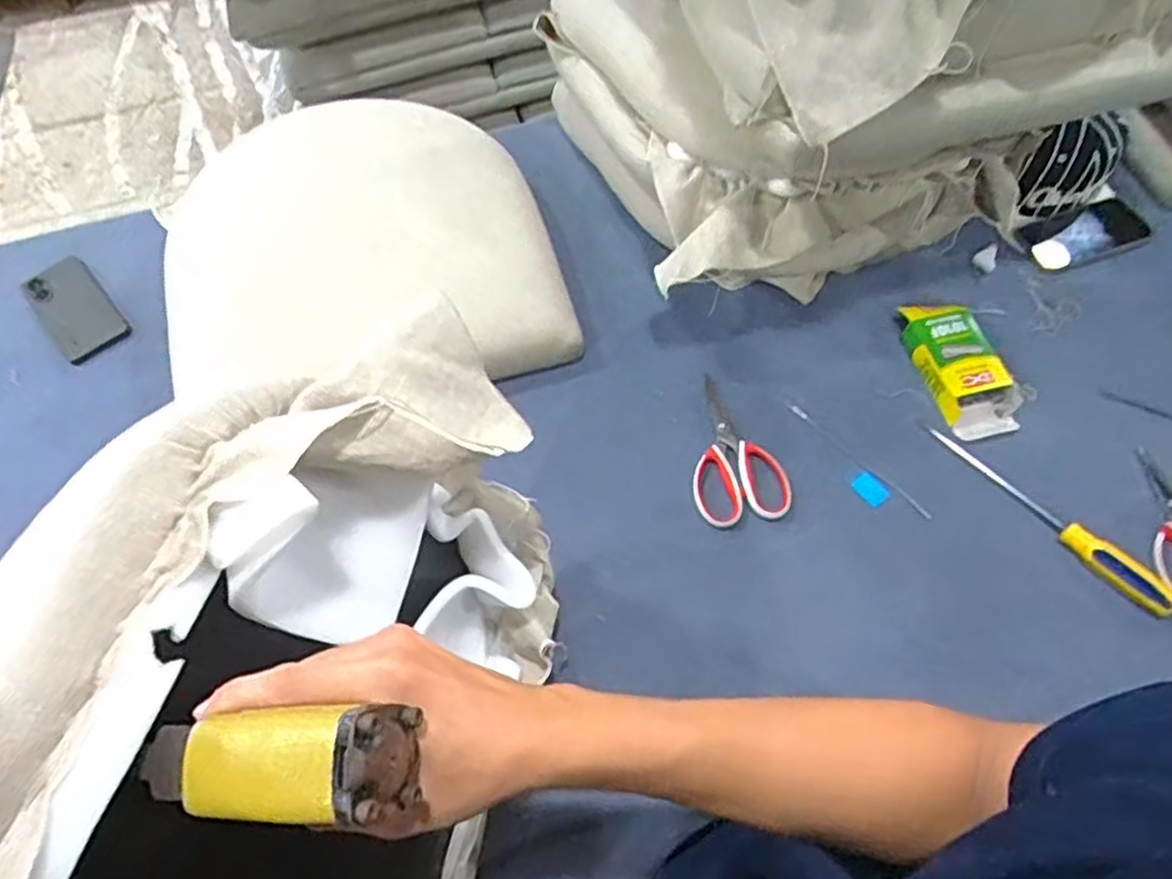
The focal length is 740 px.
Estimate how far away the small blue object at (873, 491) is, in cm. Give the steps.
Edge pixels: (856, 474), (885, 503)
Actual span ≈ 4.3 cm
Apparent span = √((885 − 856)² + (503 − 474)²) = 41 px
Depth = focal length × actual span / apparent span = 740 × 4.3 / 41 = 77.6 cm
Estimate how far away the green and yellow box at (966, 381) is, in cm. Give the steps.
Edge pixels: (919, 305), (994, 437)
Actual span ≈ 17.5 cm
Apparent span = √((994 − 919)² + (437 − 305)²) = 152 px
Depth = focal length × actual span / apparent span = 740 × 17.5 / 152 = 85.2 cm
